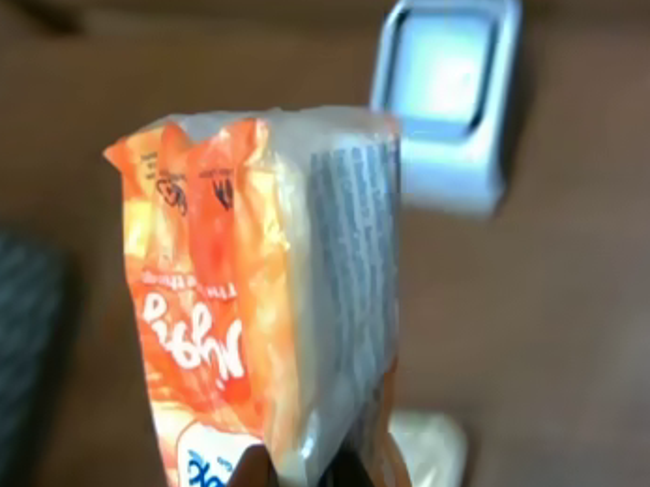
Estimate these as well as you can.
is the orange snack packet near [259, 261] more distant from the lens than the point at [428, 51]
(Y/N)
N.
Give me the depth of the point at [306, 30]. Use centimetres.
55.9
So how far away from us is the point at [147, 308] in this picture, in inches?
4.3
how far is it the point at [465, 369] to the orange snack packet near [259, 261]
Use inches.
13.5
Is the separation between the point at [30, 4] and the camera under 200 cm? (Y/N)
Y.
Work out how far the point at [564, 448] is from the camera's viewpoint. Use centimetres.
35.7
